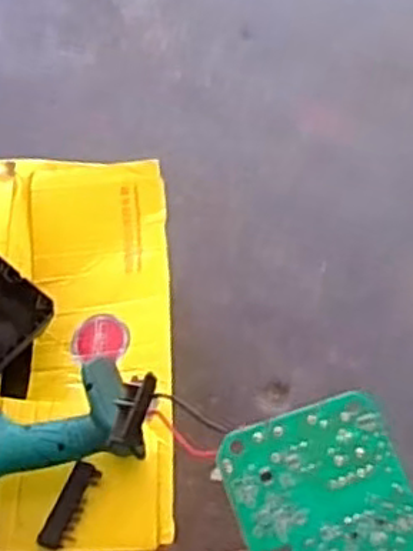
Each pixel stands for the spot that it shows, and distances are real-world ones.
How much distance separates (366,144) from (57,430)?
0.66 meters

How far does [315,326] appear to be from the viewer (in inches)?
40.62

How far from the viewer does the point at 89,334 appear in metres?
0.81

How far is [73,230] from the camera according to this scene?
2.802 ft

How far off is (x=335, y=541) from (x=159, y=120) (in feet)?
2.91

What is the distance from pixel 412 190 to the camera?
1.12 m

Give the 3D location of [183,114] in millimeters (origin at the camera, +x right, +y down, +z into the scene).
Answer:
(-32, -230, 1183)

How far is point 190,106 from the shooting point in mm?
1189

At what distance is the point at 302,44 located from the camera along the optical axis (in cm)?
124.2

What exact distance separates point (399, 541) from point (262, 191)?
77.4 centimetres

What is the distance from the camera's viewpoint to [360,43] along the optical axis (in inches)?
49.32

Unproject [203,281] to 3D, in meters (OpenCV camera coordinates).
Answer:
(-0.003, 0.007, 1.050)

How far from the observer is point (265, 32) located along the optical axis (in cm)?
124.8

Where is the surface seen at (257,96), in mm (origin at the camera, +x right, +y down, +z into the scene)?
(75, -259, 1192)

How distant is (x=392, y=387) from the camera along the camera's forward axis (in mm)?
998
